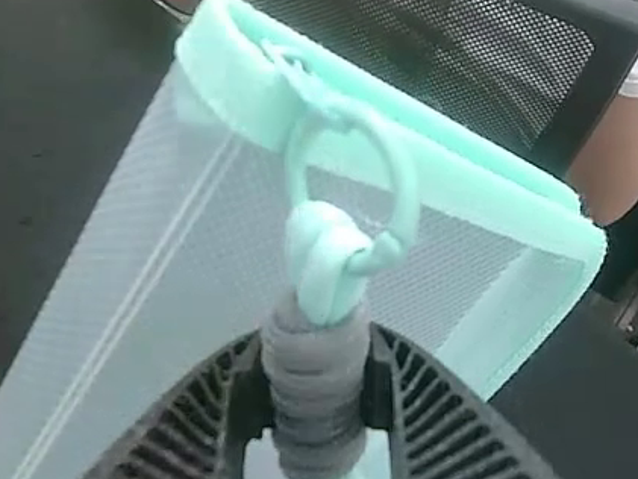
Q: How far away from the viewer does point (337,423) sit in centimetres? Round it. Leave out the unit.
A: 12
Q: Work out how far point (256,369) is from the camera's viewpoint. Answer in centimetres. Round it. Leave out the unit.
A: 12
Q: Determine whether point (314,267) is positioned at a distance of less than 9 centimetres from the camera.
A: no
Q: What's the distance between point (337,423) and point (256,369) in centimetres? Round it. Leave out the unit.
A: 2
